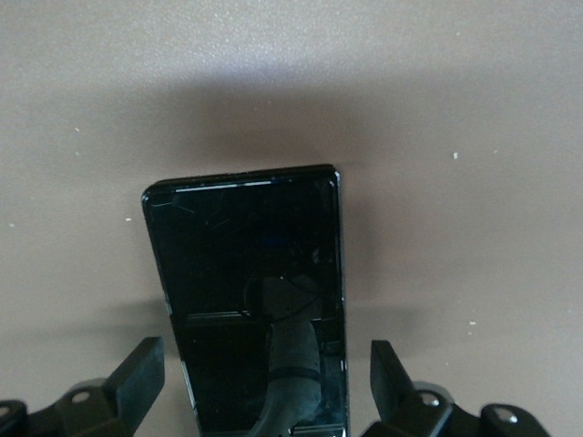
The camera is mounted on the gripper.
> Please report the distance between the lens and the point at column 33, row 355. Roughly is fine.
6in
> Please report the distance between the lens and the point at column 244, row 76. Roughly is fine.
5in
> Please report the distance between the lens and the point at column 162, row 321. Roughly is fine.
6in
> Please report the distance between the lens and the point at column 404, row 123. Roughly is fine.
5in
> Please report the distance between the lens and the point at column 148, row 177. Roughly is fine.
5in
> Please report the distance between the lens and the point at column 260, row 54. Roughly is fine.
5in
